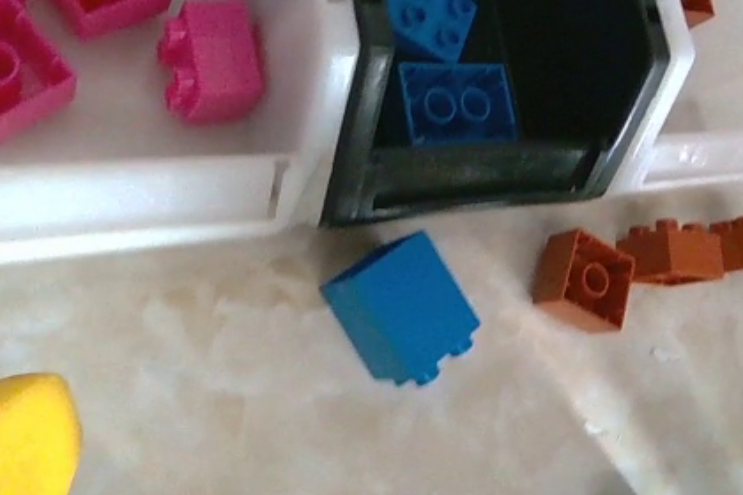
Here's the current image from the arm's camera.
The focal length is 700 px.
- Given the fingertips' 6 centimetres straight-line range, does the white tray located at (94, 200) lie in range? Return a boolean.
- false
- The location of the white tray located at (94, 200): how do I move the blue brick located at (400, 306) there, using the camera's left/right, up/down and forward/back? (Unit: cm)
- left by 7.9 centimetres; up by 3.6 centimetres; back by 4.2 centimetres
